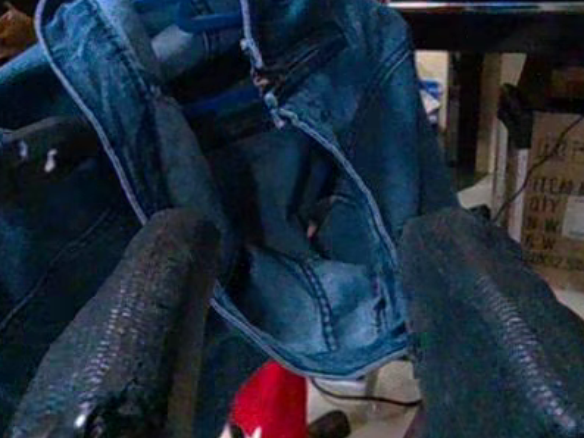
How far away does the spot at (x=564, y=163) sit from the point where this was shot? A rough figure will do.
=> 103 centimetres
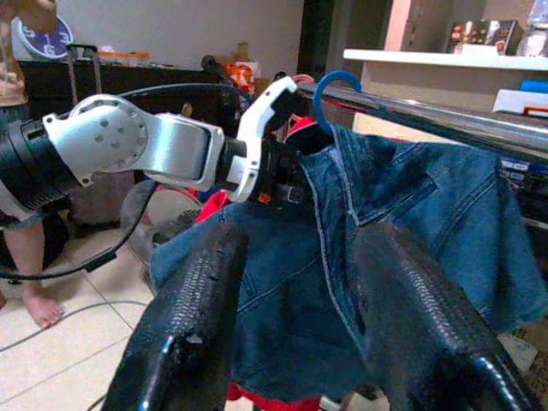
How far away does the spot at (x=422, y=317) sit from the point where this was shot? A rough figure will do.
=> 6 centimetres
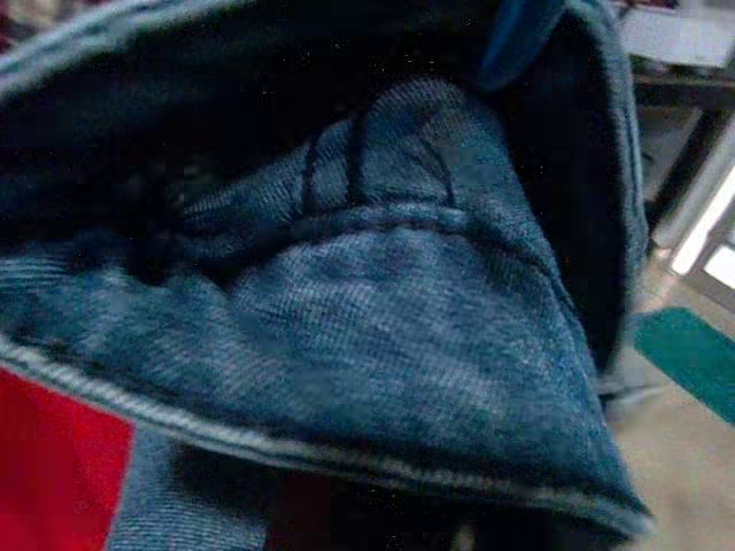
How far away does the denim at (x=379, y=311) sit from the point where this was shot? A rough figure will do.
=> 6 centimetres
